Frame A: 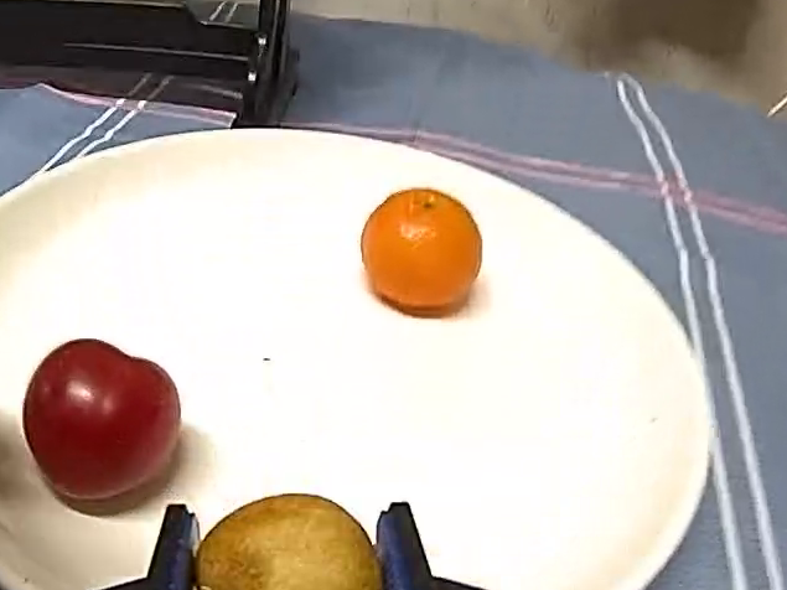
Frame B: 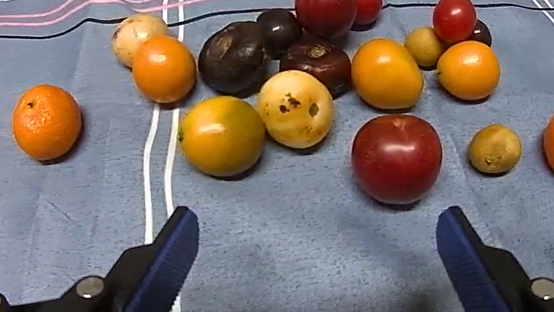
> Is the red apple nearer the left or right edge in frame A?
left
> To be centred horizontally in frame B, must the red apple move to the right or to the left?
left
